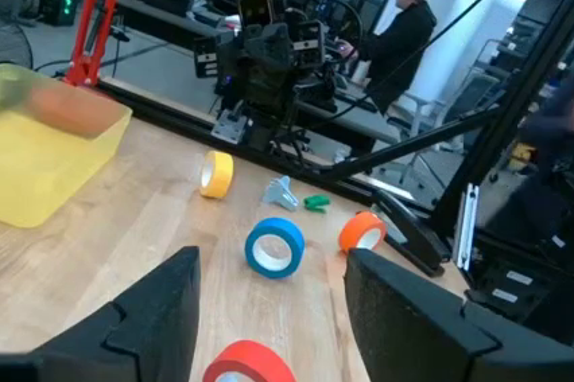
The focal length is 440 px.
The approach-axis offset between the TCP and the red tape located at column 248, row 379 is 0.145 meters.
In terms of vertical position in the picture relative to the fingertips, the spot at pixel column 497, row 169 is further up.
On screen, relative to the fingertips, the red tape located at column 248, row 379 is lower.
